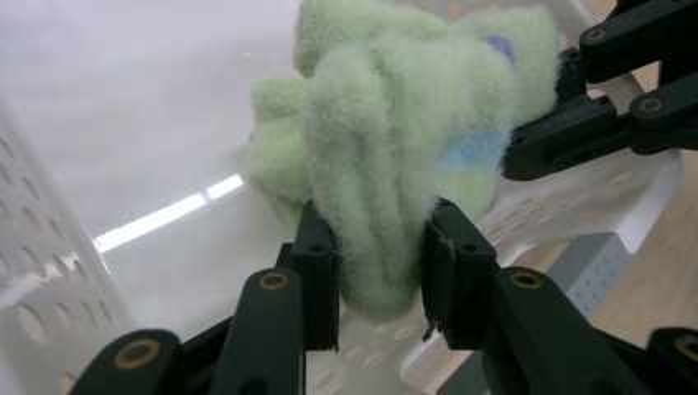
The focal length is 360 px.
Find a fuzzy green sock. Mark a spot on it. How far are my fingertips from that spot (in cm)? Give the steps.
Where the fingertips would meet: at (379, 221), depth ≈ 11.4 cm
Fuzzy green sock: at (395, 157), depth ≈ 7.9 cm
Forward = object depth - fingertip depth = 7.9 - 11.4 = -3.5 cm
Right of the fingertips ≈ 0.1 cm
Down from the fingertips ≈ -1.6 cm
Straight-line distance = √(forward² + right² + down²) = √((-3.5)² + 0.1² + (-1.6)²) = 3.8 cm
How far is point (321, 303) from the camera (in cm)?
7.7
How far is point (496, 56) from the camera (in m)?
0.087
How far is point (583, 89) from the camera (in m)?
0.130
